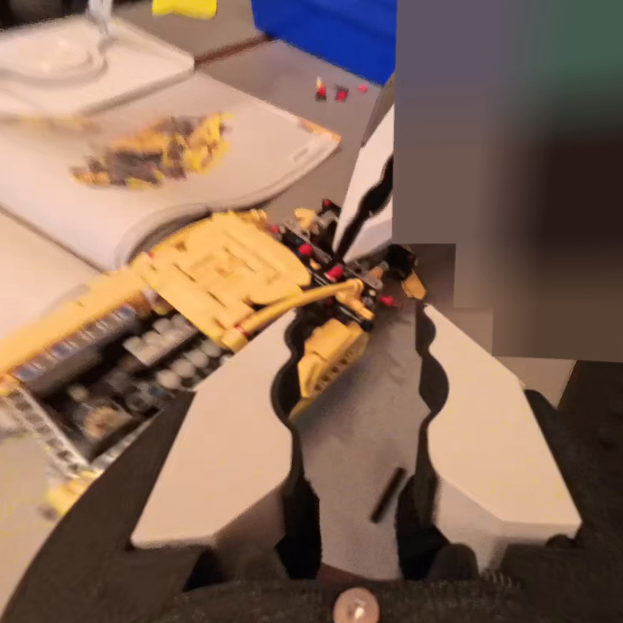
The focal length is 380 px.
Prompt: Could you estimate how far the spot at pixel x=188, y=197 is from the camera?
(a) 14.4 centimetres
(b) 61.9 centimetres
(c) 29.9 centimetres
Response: (c) 29.9 centimetres

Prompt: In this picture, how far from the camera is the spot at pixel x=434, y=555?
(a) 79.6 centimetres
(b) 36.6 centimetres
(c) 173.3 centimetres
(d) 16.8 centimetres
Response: (d) 16.8 centimetres

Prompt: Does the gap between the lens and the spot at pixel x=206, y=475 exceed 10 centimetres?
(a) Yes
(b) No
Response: (b) No

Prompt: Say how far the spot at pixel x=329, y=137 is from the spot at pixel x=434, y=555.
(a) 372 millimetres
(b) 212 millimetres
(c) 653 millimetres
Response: (a) 372 millimetres

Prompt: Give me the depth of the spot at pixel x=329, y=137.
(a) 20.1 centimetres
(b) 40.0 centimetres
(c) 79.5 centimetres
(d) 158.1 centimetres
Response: (b) 40.0 centimetres

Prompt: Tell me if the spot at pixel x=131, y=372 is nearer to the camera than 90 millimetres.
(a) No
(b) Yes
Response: (a) No

